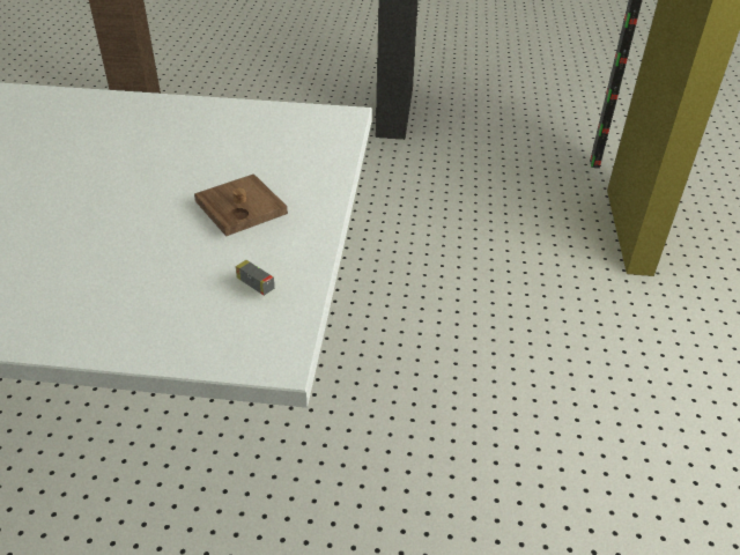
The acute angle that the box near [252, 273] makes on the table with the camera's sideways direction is 41 deg.
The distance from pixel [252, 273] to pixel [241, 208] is 16 centimetres.
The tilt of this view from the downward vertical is 49 deg.
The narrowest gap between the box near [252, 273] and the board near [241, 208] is 9 centimetres.
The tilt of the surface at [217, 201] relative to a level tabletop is 0 deg.
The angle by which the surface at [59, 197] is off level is 0 deg.
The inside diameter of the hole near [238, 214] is 3 centimetres.
